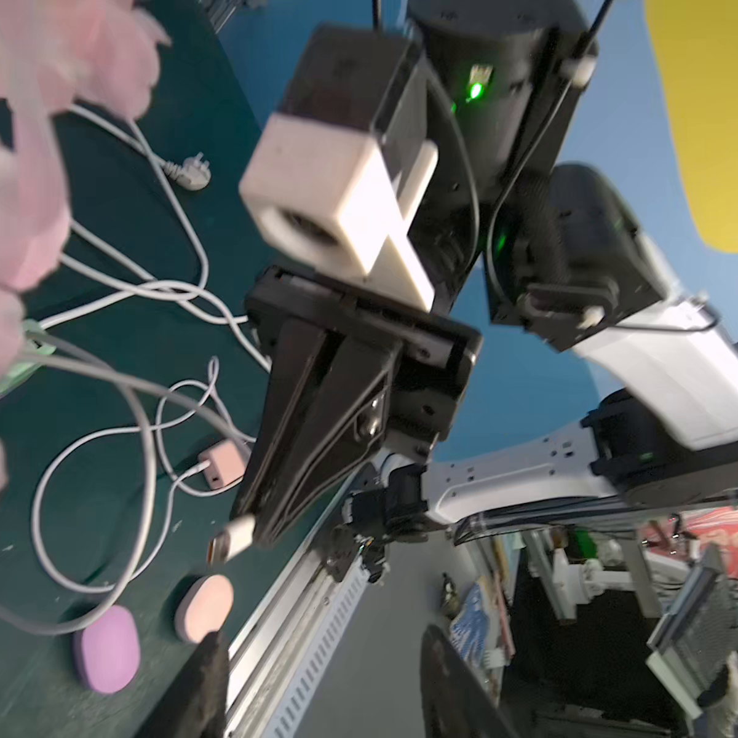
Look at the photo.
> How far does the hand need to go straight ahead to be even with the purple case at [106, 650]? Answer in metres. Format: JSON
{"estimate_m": 0.143}
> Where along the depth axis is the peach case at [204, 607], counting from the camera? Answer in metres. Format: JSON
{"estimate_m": 0.386}
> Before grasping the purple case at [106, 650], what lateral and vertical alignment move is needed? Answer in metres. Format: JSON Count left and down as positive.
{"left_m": 0.169, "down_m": 0.218}
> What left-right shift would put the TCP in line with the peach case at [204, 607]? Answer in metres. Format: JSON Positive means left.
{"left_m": 0.112}
